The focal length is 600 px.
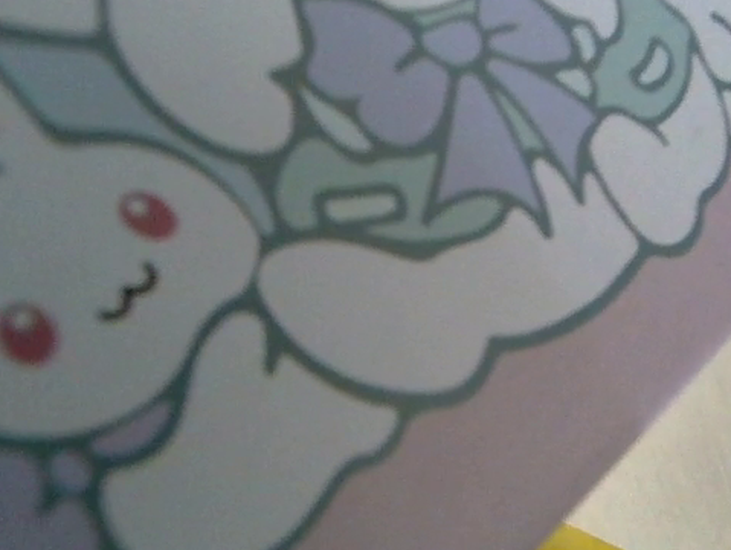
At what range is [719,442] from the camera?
0.521 ft

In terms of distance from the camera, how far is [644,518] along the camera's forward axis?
14.0cm

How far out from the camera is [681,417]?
6.02 inches

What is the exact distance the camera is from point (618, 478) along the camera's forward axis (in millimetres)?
138

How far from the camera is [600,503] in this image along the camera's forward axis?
0.13 m

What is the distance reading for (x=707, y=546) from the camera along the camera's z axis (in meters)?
0.15

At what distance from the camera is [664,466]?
0.15 meters

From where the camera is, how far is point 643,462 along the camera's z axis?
0.470 feet
